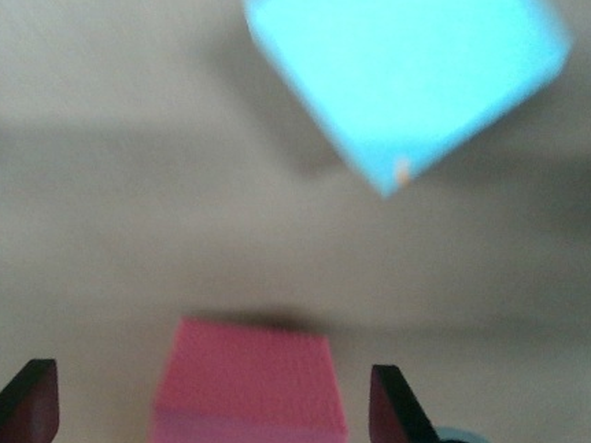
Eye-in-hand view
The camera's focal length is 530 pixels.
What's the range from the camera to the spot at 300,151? That's 19.9 cm.
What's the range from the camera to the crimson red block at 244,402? That's 16.1 cm.
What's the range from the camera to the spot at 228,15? That's 18.5 cm.
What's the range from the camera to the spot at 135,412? That's 22.3 cm.
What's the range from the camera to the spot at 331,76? That's 13.5 cm.
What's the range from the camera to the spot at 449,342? That's 22.1 cm.
